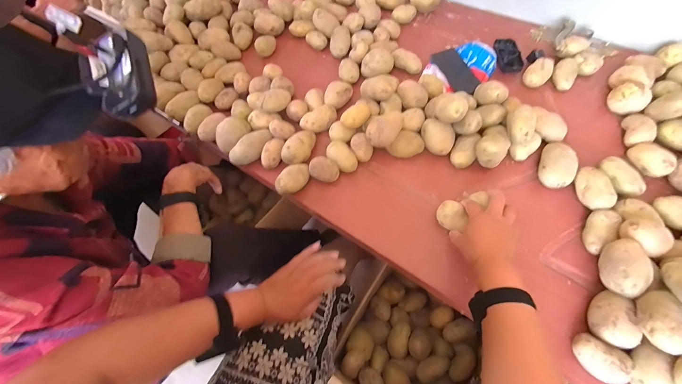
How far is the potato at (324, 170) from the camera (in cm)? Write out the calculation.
Edge pixels: (308, 169), (339, 169)
Actual size: about 6.6 cm
Size in the image = 339 - 308 = 31 px
Focal length: about 290 px
Depth = focal length * actual size / size in the image = 290 * 6.6 / 31 = 61.7 cm
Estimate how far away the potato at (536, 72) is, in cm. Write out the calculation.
Edge pixels: (525, 86), (552, 58)
Actual size: about 8.9 cm
Size in the image = sqrt((552 - 525)^2 + (86 - 58)^2) = 39 px
Depth = focal length * actual size / size in the image = 290 * 8.9 / 39 = 66.2 cm
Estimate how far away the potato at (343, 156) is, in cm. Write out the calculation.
Edge pixels: (330, 142), (355, 169)
Actual size: about 8.1 cm
Size in the image = sqrt((355 - 330)^2 + (169 - 142)^2) = 37 px
Depth = focal length * actual size / size in the image = 290 * 8.1 / 37 = 63.5 cm
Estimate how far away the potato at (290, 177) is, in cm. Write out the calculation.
Edge pixels: (275, 178), (309, 178)
Actual size: about 7.1 cm
Size in the image = 309 - 275 = 34 px
Depth = focal length * actual size / size in the image = 290 * 7.1 / 34 = 60.6 cm
